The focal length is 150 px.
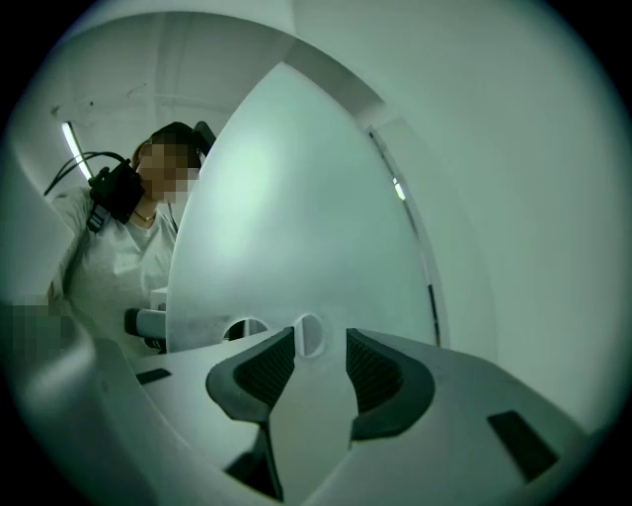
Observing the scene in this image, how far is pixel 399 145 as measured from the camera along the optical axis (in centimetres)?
72.5

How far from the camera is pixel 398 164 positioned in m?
0.74

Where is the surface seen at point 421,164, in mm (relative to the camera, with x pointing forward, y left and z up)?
(620, -540, 464)

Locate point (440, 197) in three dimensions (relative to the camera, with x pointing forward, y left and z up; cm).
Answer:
(54.6, -56.5, 25.8)

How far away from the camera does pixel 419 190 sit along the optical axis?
2.090 ft

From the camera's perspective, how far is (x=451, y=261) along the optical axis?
500 millimetres

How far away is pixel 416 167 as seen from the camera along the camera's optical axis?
646mm

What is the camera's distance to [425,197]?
24.09 inches

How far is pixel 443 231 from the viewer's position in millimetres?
537

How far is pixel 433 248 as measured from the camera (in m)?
0.58

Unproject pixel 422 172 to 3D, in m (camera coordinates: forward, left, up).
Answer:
(0.619, -0.535, 0.415)

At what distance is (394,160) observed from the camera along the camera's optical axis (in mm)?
760
